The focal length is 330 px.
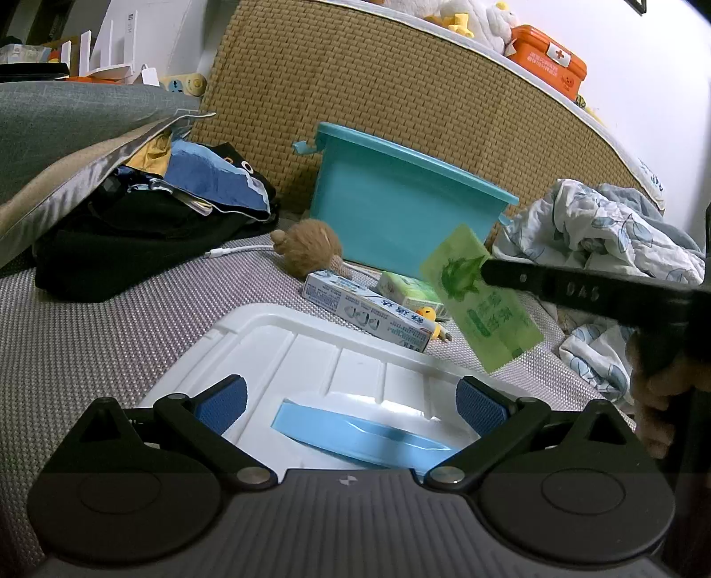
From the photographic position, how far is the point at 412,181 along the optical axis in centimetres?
35.5

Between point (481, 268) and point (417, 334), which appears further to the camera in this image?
point (417, 334)

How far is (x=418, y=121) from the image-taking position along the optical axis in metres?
0.529

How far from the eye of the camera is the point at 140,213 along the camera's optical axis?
27.4 centimetres

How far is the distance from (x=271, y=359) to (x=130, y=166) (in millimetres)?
261

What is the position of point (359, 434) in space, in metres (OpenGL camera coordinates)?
(0.004, -0.073, -0.168)

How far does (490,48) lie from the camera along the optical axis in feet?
1.683

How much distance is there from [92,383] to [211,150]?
0.408m

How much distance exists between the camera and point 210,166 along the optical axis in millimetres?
383

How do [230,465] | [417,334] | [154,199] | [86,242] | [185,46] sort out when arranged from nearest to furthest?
[230,465] → [86,242] → [417,334] → [154,199] → [185,46]

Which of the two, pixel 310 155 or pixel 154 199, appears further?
pixel 310 155

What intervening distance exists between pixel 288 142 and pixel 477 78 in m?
0.379

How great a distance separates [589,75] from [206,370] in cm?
109.0

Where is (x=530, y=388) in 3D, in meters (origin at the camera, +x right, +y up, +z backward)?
(0.177, -0.089, -0.286)

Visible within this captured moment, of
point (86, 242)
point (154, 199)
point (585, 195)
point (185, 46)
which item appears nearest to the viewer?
point (86, 242)

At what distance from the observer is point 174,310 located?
22.7cm

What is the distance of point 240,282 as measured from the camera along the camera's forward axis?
293mm

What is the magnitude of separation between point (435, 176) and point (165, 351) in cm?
31.9

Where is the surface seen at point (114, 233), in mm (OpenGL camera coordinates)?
(-219, 59, -248)

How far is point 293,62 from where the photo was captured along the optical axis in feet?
1.553

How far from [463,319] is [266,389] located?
139 millimetres

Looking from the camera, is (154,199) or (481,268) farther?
(154,199)

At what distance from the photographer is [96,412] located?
0.233 feet
